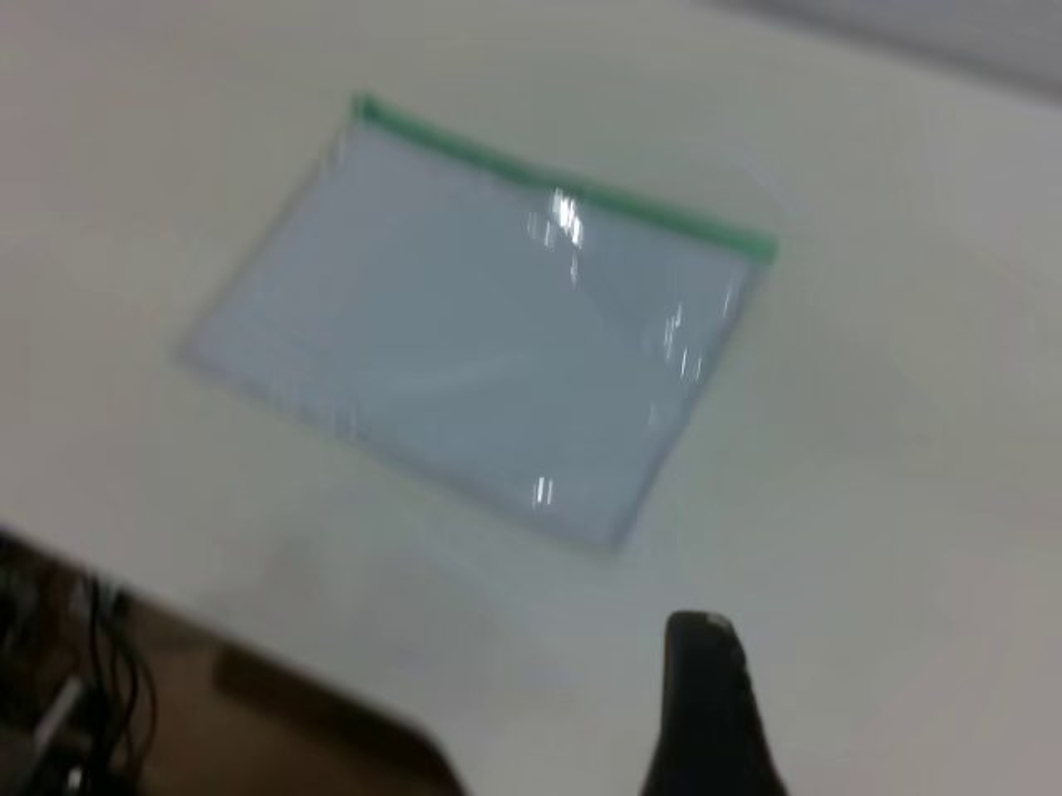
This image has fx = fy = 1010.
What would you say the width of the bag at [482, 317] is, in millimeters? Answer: Something like 310 millimeters.
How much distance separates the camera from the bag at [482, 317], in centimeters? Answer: It's 65.1 centimeters away.
